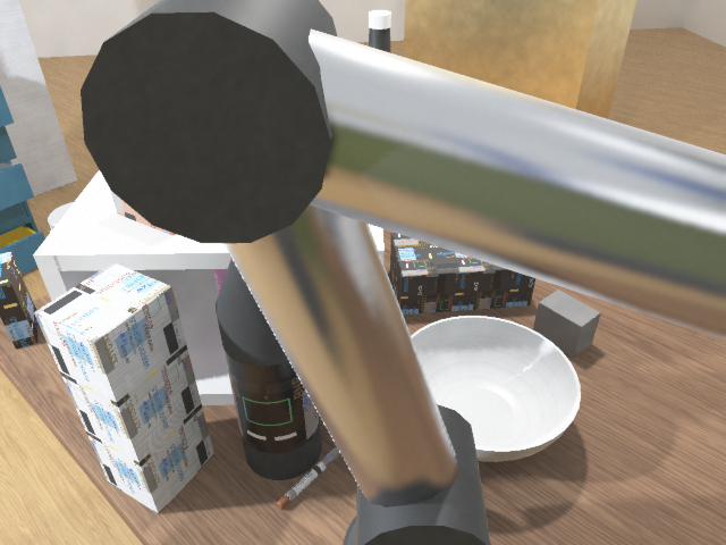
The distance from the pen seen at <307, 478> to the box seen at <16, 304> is 39.8 cm.
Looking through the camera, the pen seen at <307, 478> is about 55.0 cm away.
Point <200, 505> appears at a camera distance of 53.8 cm.
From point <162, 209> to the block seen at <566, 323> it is 54.5 cm.
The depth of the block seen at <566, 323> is 67.2 cm.
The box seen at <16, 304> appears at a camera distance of 67.7 cm.
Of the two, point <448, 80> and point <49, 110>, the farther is point <49, 110>.
